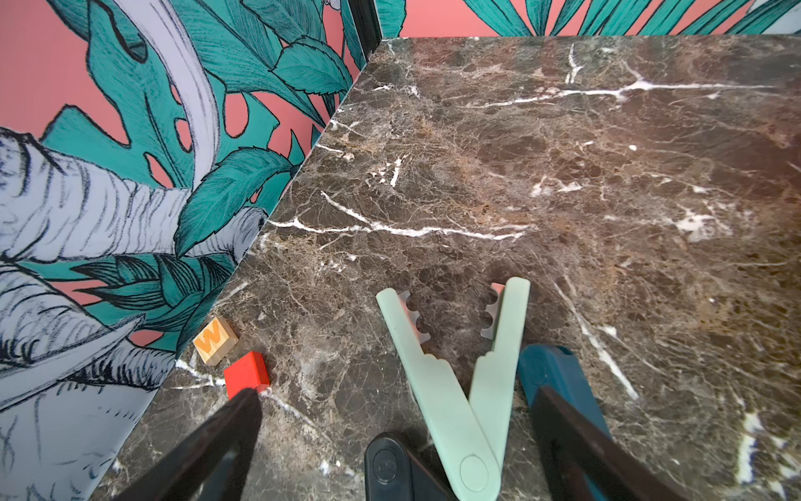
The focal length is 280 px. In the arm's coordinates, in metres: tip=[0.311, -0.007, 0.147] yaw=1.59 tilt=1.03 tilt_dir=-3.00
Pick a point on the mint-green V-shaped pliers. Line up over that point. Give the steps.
Mint-green V-shaped pliers: pixel (434, 390)
Where the gripper would land: (426, 413)
Offset right in the image ≈ 0.006 m
Offset up in the image ≈ 0.013 m
Image right, in the arm's axes = (cos(yaw), sin(yaw)) = (cos(1.59), sin(1.59)) = (-0.019, 1.000)
Image up, in the arm's axes = (-sin(yaw), cos(yaw)) = (-1.000, -0.019)
Move = offset right × image right + offset up × image up = 0.006 × (-0.019, 1.000) + 0.013 × (-1.000, -0.019) = (-0.013, 0.006) m
Goal = tip + move = (0.311, -0.007) + (-0.013, 0.006) = (0.298, -0.001) m
Distance to move = √((-0.013)² + 0.006²) = 0.014 m
Lined up before the move (within 0.02 m)? 0.014 < 0.02, so yes
